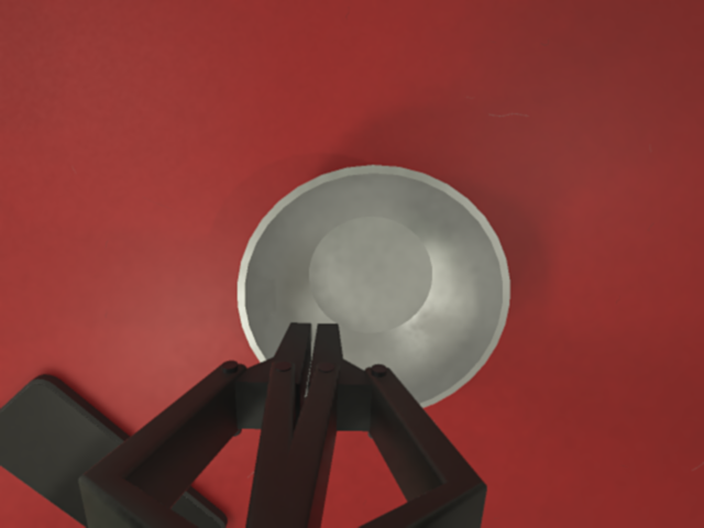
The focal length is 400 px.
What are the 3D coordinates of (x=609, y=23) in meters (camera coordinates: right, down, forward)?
(0.111, -0.104, 0.171)

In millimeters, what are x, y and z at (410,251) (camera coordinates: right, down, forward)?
(30, -6, 200)

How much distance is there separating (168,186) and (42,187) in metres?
0.063

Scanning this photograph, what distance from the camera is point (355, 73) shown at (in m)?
0.179

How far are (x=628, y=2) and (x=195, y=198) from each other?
0.213 m

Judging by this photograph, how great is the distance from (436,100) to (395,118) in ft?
0.065

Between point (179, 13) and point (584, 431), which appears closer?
point (179, 13)

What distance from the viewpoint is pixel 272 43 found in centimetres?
17.6

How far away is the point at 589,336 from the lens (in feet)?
0.715

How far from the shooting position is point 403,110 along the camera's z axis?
184mm

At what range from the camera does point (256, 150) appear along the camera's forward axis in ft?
0.624

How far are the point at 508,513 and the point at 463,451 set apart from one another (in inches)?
2.35

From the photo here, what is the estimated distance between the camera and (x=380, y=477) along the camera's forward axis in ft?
0.824

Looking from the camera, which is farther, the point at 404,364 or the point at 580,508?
the point at 580,508

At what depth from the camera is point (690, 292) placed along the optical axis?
8.23 inches

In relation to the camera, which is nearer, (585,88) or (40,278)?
(585,88)

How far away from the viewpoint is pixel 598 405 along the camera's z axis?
0.760ft
